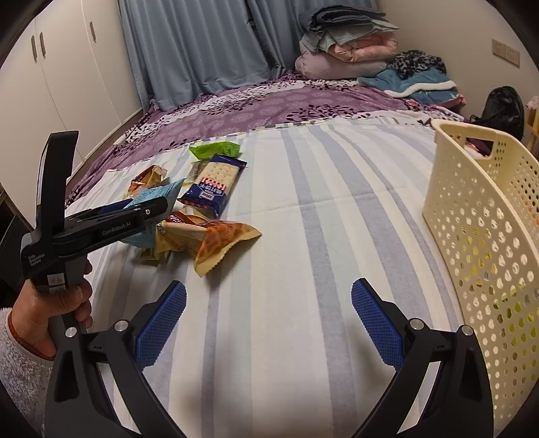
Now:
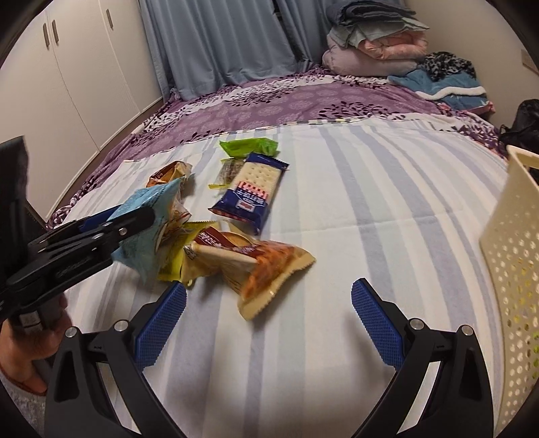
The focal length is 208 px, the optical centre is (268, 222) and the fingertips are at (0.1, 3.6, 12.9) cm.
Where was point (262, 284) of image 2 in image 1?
[213, 249]
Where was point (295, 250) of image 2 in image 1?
[243, 226]
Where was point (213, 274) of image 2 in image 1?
[181, 250]
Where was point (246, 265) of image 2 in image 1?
[200, 233]
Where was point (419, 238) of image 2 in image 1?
[356, 212]
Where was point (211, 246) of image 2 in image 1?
[176, 222]
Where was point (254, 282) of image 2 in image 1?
[205, 245]
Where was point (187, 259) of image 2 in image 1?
[159, 235]
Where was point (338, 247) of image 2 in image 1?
[282, 223]
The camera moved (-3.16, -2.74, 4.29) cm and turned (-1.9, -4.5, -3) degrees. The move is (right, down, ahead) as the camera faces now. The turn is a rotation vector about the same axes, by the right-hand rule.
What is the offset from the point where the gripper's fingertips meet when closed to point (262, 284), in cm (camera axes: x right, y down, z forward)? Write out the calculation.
Match in image 1: (213, 249)
Lens distortion: small
With the camera's turn undone = (213, 249) rotated by (1.9, 4.5, 3) degrees = (229, 239)
Shift in y = 239 - 284 = -45 px
Pixels from centre = 239 - 222 = 17 px
Depth = (focal length * move down - pixels from centre * move ahead) / shift = (208 * (-2.74) - 17 * 4.29) / (-45) = (-569.92 - 72.93) / (-45) = -642.85 / (-45) = 14.3 cm
Right of the camera ~ -0.5 cm
Down from the camera ~ 4.4 cm
From the fingertips = (right, down, depth) - fingertips = (-0.5, 4.4, 14.3) - (0.1, 3.6, 12.9) = (-0.6, 0.8, 1.4) cm
Between the fingers? maybe
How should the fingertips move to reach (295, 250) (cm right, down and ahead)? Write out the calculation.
Match in image 1: (243, 226)
Lens distortion: small
With the camera's turn undone = (243, 226) rotated by (1.9, 4.5, 3) degrees = (259, 218)
Shift in x = 259 - 295 = -36 px
Pixels from centre = 259 - 268 = -9 px
Depth = (focal length * move right - pixels from centre * move ahead) / shift = (208 * (-3.16) - (-9) * 4.29) / (-36) = (-657.28 - (-38.61)) / (-36) = -618.67 / (-36) = 17.2 cm
Right of the camera = (x - centre x) * depth / focal length = (295 - 268) * 17.2 / 208 = 2.2 cm
Down from the camera = (y - centre y) * depth / focal length = (250 - 222) * 17.2 / 208 = 2.3 cm
From the fingertips = (right, down, depth) - fingertips = (2.2, 2.3, 17.2) - (0.1, 3.6, 12.9) = (2.1, -1.3, 4.3) cm
Between the fingers? no
